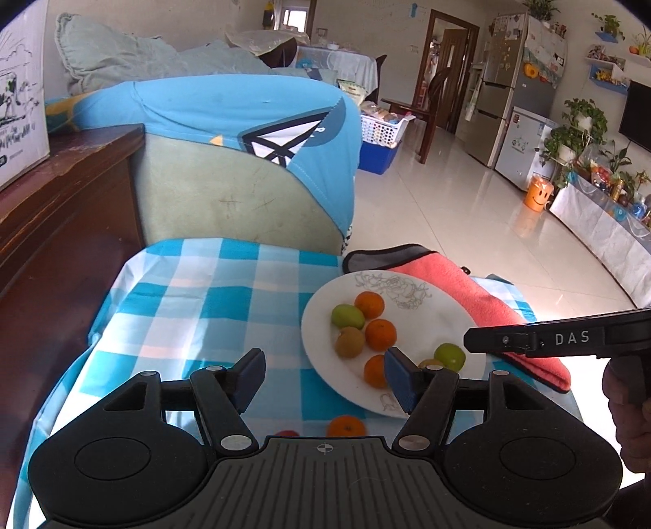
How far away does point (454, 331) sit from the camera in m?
0.330

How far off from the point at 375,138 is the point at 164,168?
1.508 meters

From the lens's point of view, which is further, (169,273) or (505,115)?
(505,115)

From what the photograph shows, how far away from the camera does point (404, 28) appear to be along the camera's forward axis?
3243 mm

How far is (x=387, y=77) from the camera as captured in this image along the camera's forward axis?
3.682 metres

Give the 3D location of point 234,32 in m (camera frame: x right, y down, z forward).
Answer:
(-0.577, -1.559, 1.364)

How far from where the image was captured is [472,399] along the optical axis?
8.3cm

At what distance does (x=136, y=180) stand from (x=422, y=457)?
456 mm

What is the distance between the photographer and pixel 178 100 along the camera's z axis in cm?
29.8

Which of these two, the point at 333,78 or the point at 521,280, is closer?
the point at 521,280

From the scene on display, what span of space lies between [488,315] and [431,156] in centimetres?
246.1

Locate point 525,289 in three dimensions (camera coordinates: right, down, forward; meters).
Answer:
(0.824, 0.035, 1.066)

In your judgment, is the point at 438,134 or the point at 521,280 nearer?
the point at 521,280

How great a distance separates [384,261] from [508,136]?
2.885 meters

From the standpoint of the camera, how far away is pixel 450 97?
3.670 metres

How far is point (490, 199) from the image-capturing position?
1.855 meters

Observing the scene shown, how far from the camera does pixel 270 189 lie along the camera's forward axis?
1.263 feet

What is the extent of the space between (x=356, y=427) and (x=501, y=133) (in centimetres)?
318.4

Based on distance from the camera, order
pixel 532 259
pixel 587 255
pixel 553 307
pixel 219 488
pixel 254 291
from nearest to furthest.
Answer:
1. pixel 219 488
2. pixel 254 291
3. pixel 553 307
4. pixel 532 259
5. pixel 587 255

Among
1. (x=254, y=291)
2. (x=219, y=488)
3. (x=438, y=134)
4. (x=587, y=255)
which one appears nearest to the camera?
(x=219, y=488)

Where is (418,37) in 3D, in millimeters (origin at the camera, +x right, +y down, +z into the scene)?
(1387, -3666, 3319)

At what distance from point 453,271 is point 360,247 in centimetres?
70.2

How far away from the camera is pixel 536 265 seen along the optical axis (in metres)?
1.250
